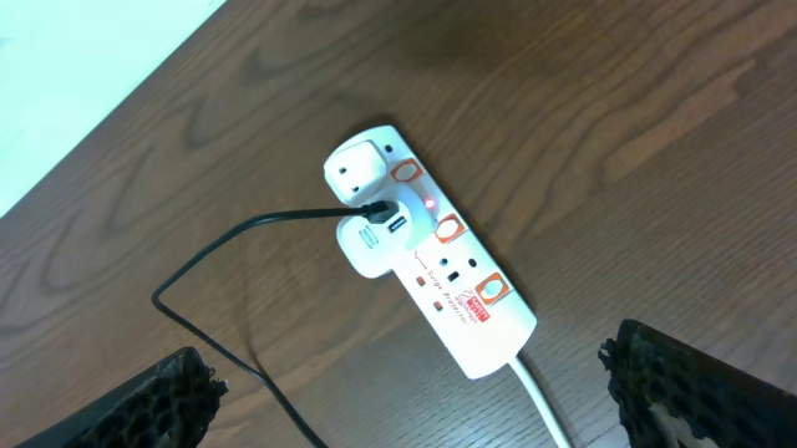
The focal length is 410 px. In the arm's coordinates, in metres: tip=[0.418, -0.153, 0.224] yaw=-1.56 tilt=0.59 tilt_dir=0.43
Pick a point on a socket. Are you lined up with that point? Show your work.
Socket: pixel (443, 269)
Where the gripper would land: (471, 299)
Error right in the picture ≈ -0.019 m
Error up in the picture ≈ 0.020 m
Picture right, in the arm's axes = (cos(yaw), sin(yaw)) = (cos(-1.56), sin(-1.56)) = (0.011, -1.000)
Picture up, in the arm's axes = (-sin(yaw), cos(yaw)) = (1.000, 0.011)
Move = error right × picture right + error up × picture up = -0.019 × (0.011, -1.000) + 0.020 × (1.000, 0.011) = (0.020, 0.019) m
New position = tip + move = (0.418, -0.153) + (0.020, 0.019) = (0.438, -0.134) m
Length of the move = √(0.020² + 0.019²) = 0.028 m
Lined up (within 0.02 m)? 0.028 ≥ 0.02, so no
